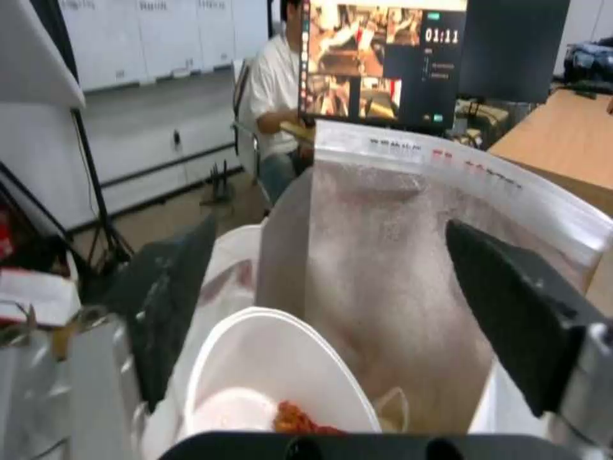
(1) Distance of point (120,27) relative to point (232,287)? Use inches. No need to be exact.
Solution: The distance is about 97 in.
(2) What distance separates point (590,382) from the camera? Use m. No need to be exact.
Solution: It's about 0.07 m away.
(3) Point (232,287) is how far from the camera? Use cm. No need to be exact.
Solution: 31 cm or so.
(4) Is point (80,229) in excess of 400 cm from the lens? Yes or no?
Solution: no
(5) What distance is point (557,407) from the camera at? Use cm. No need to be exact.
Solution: It's about 8 cm away.
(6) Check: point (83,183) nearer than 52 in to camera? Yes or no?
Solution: no
